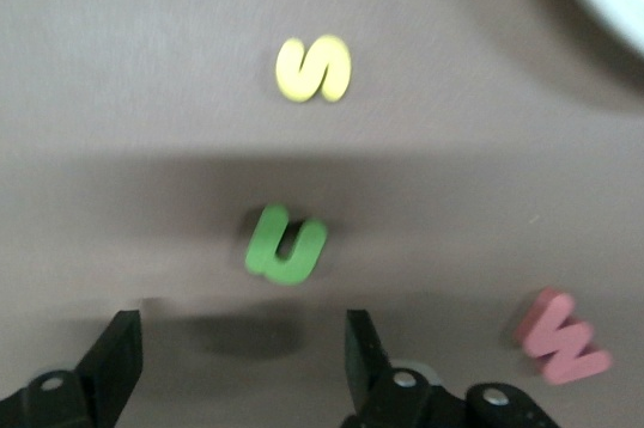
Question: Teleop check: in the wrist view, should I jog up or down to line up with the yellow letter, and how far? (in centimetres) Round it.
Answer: up 9 centimetres

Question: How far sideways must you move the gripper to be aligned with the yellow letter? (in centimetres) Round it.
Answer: right 3 centimetres

